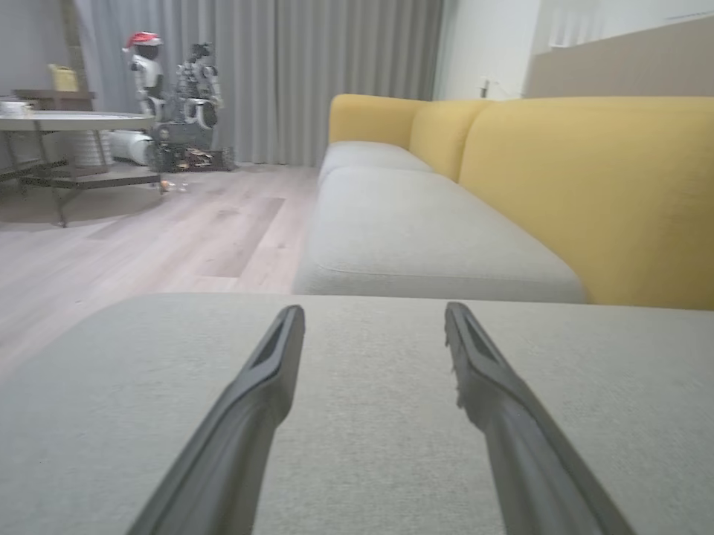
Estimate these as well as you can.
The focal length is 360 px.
i need the depth for point (646,511)
[centimetres]
roughly 20.9 centimeters
Compare point (637,314) with point (334,128): which one is closer to the camera?
point (637,314)
Hey, which is nearer the camera, point (429,37) or point (612,350)?
point (612,350)
What's nearer the camera in this picture, point (455,281) or point (523,340)?
point (523,340)
